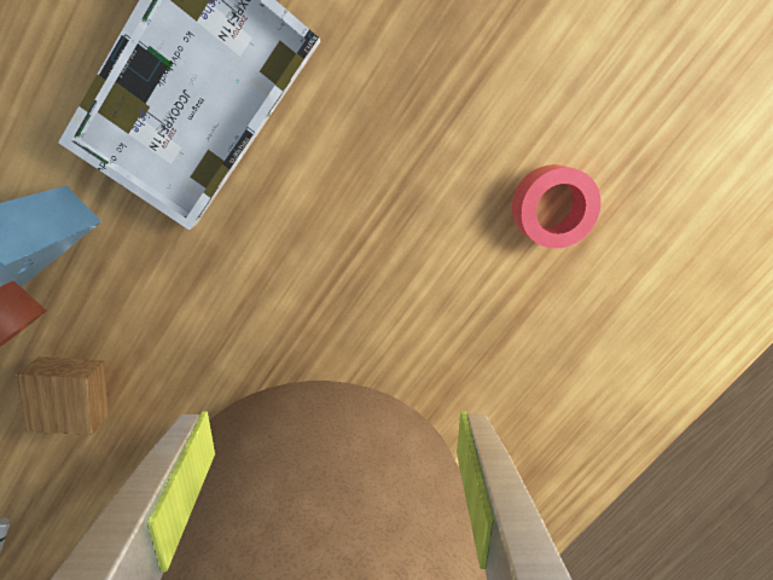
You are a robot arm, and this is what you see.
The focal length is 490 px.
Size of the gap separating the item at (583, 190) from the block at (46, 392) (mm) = 296
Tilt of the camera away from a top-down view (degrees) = 21
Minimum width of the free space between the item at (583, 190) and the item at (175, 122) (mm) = 149
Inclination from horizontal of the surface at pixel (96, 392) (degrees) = 90
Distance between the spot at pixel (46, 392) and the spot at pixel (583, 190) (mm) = 365
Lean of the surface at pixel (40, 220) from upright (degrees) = 0
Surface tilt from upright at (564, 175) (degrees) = 90
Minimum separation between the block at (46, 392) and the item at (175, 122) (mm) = 120
